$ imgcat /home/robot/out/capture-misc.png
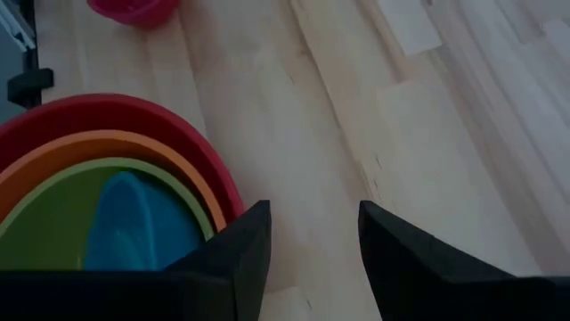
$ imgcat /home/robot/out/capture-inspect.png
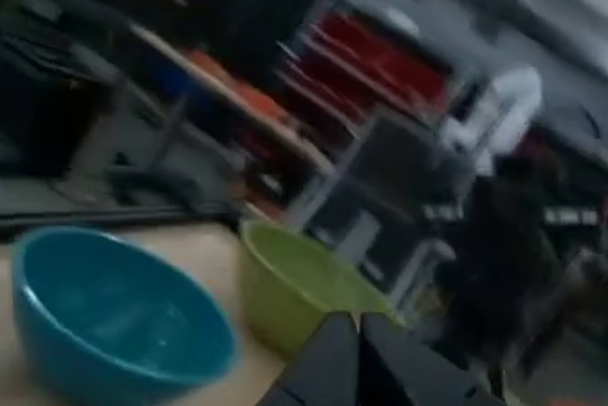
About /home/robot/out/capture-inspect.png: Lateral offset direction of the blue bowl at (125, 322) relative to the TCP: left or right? Left, that's it.
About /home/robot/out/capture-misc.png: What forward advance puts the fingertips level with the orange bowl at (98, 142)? I'd say 11.8 centimetres.
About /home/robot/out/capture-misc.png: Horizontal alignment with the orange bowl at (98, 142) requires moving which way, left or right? Left, no doubt.
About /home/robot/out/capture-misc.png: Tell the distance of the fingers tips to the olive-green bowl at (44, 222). It measures 25.1 centimetres.
